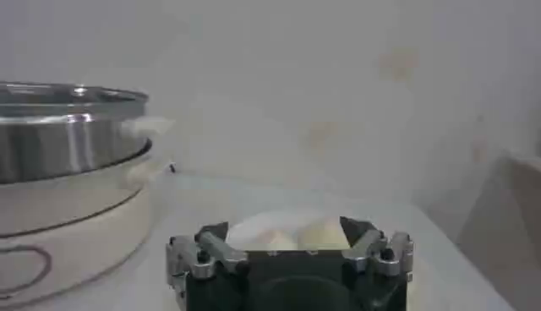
The estimated depth of the point at <340, 13> from the camera is 58.7 centimeters.
The estimated depth of the point at <513, 88> from the camera is 60.5 centimeters.
The estimated depth of the point at <502, 140> from the camera is 63.9 centimeters.
The estimated depth of the point at <325, 82> from the camera is 62.8 centimeters.
The estimated depth of the point at <44, 222> from the camera is 27.5 centimeters.
The estimated depth of the point at <264, 173> from the camera is 70.0 centimeters.
Going straight from the point at <502, 140> to the point at <513, 88> covers 11.9 centimeters.
From the point at <340, 13> to the point at <418, 69> it is 21.3 centimeters.
